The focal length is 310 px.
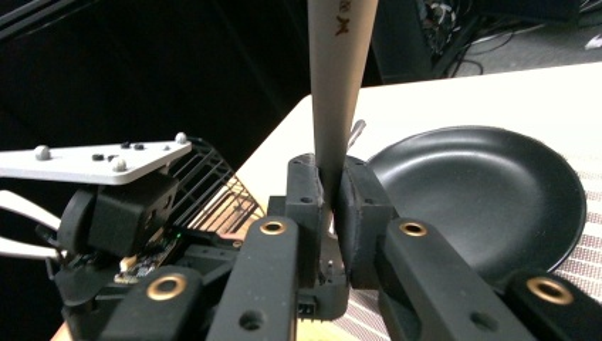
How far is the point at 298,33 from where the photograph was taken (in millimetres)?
1371

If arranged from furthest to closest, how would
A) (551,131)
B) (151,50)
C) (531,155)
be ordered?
1. (151,50)
2. (551,131)
3. (531,155)

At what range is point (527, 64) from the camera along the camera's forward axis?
138.4cm

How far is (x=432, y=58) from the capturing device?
5.026 feet

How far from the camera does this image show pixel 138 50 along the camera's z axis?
40.57 inches

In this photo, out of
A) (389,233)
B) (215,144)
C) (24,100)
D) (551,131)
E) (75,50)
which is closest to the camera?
(389,233)

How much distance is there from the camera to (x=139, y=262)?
15.0 centimetres

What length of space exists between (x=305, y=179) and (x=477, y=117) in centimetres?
36.9

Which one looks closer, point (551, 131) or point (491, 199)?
point (491, 199)

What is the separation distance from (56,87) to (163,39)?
37.3 centimetres

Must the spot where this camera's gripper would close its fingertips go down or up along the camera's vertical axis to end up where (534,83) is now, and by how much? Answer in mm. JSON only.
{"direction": "up", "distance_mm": 113}

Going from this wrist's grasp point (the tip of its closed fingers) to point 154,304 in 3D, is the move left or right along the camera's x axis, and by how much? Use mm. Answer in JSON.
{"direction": "left", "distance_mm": 33}

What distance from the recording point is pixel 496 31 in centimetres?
170.0

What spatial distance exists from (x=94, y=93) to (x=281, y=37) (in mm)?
818

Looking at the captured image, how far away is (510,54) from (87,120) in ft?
5.968

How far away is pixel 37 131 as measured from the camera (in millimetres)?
875

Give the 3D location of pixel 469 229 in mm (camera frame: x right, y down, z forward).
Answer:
(149, 52, 272)

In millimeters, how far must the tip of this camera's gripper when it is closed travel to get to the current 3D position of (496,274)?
195

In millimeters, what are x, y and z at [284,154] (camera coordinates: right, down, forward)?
(-28, -28, 546)

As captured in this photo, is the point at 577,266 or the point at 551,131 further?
the point at 551,131

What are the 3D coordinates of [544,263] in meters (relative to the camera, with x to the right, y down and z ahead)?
(0.168, 0.064, 0.211)

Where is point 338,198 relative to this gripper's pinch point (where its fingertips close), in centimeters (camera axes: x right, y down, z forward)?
(0.4, 0.3, -1.2)

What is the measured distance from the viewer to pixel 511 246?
24.3cm

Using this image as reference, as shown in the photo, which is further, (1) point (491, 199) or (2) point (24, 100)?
(2) point (24, 100)

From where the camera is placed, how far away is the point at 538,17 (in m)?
1.377

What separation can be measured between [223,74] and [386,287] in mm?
1303

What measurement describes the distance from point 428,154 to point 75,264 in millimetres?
336
